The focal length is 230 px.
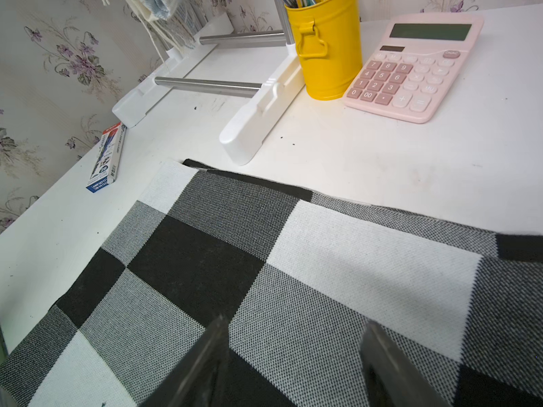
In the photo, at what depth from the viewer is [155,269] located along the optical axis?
28.3cm

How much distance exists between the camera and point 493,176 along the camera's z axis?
0.194 m

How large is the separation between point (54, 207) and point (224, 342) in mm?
544

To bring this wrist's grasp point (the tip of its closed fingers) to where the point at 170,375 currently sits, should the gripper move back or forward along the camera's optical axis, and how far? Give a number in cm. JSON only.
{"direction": "back", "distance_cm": 2.4}

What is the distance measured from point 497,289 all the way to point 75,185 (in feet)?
2.150

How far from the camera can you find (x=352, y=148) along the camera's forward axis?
0.274 meters

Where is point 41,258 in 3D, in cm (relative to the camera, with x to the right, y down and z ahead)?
(-36.5, 8.2, 39.8)

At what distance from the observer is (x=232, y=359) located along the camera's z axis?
19.8cm

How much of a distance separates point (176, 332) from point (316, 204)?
0.598ft

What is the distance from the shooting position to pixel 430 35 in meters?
0.281

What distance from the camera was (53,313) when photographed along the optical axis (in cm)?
30.1

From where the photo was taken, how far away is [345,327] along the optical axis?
0.176m

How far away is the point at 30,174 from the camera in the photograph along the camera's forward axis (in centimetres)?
54.6

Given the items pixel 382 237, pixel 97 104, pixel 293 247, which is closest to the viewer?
pixel 382 237

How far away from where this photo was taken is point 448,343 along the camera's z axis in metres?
0.147

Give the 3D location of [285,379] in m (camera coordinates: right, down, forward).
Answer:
(0.012, 0.125, 0.175)

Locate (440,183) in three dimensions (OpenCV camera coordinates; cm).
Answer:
(16.6, -1.8, 21.0)

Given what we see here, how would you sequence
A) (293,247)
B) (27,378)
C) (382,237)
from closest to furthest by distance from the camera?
(382,237) → (293,247) → (27,378)

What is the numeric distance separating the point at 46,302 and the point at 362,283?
0.414 metres

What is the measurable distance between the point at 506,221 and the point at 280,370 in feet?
0.709

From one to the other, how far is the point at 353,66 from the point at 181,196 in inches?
11.56

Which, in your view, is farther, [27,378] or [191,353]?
[27,378]

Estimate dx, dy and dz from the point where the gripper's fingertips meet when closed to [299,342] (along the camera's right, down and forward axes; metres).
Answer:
(0.015, 0.055, 0.089)

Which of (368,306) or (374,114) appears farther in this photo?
(374,114)

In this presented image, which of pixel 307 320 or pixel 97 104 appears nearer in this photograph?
pixel 307 320

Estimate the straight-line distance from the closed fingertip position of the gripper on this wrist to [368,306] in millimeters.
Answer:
112

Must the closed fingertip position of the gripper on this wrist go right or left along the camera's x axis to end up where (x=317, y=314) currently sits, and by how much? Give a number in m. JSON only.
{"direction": "right", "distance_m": 0.031}
